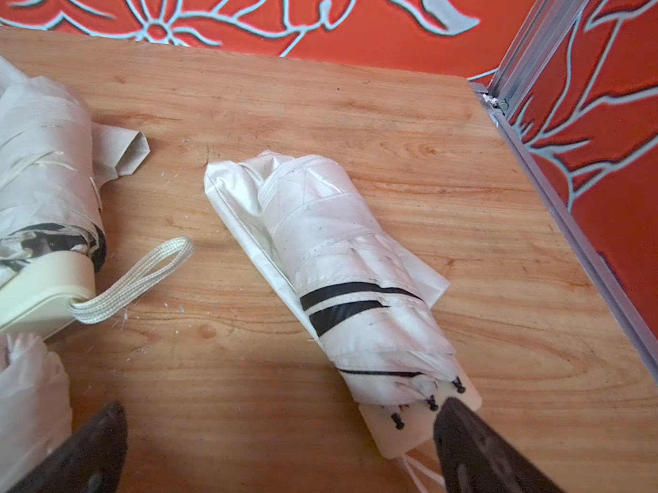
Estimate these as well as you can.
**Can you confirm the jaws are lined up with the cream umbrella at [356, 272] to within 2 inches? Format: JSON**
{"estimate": true}

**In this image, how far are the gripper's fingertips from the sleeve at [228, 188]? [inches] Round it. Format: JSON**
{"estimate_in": 6}

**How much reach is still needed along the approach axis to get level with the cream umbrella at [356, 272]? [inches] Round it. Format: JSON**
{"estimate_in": 3}

